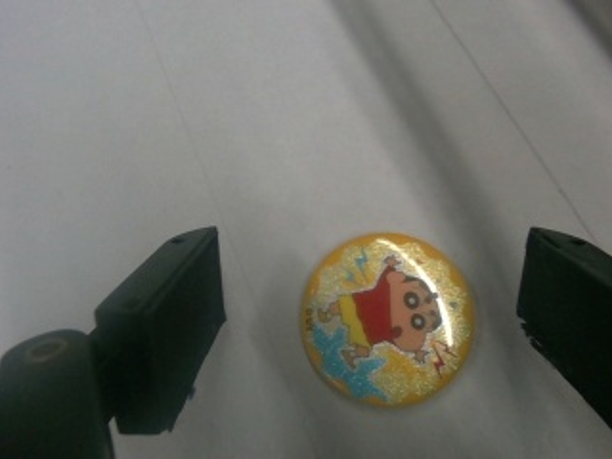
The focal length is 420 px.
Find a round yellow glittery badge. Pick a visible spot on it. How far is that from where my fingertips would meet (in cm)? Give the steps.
Where the fingertips would meet: at (366, 253), depth ≈ 11.2 cm
Round yellow glittery badge: at (389, 306), depth ≈ 10.5 cm
Ahead = object depth - fingertip depth = 10.5 - 11.2 = -0.7 cm
Right of the fingertips ≈ 0.5 cm
Down from the fingertips ≈ 1.3 cm
Straight-line distance = √(ahead² + right² + down²) = √((-0.7)² + 0.5² + 1.3²) = 1.6 cm
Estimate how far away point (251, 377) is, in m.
0.108
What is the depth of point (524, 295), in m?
0.093
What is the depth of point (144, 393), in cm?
6.3
